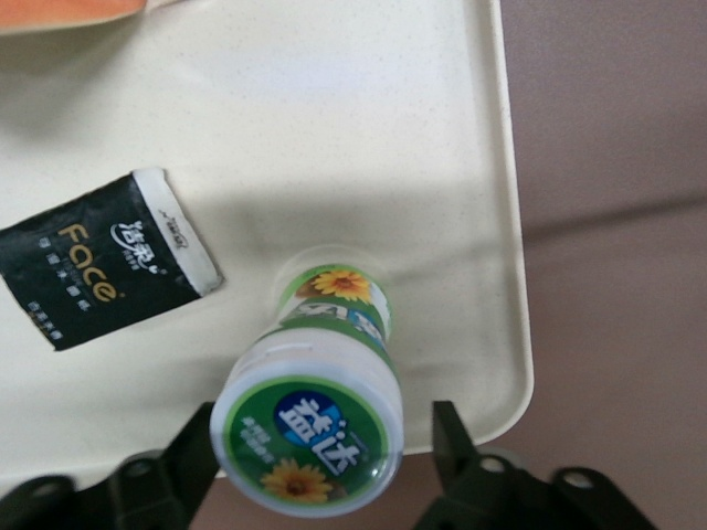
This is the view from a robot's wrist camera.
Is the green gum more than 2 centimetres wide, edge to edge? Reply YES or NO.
YES.

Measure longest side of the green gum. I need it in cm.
Roughly 9.1 centimetres.

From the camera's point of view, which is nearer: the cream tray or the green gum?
The green gum.

